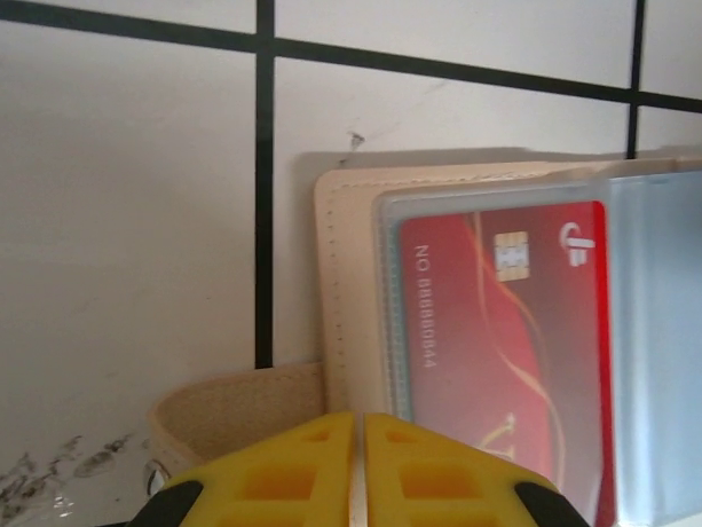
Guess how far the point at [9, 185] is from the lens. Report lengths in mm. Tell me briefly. It's roughly 82 mm from the lens.
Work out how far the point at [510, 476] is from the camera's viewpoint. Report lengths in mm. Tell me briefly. Roughly 65 mm.
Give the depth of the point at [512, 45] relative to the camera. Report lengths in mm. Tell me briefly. 110 mm or so.
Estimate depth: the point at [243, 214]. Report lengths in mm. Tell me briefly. It's 94 mm away.
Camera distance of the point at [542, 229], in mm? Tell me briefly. About 106 mm.
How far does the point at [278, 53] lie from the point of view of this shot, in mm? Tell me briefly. I'd estimate 94 mm.
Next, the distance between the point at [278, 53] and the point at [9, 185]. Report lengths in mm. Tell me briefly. Approximately 57 mm.
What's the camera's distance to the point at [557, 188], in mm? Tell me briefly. I'd say 107 mm.
